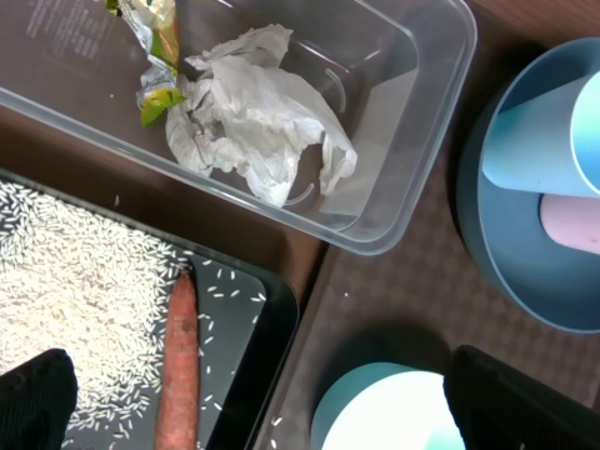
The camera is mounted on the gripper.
In the camera's view, which way, right or left, should the carrot be pushed to move it away from the gripper? Answer: left
After the wrist spins the camera 360 degrees about its viewing axis, where does the carrot appear, left or right? Answer: left
With pixel rows counted downward from the top edge, which has the smaller row number, the cup or the carrot? Answer: the cup
If you guide a person facing the camera toward the cup by clock directions, with 12 straight ahead, is it closer to 9 o'clock or 3 o'clock? Answer: 9 o'clock
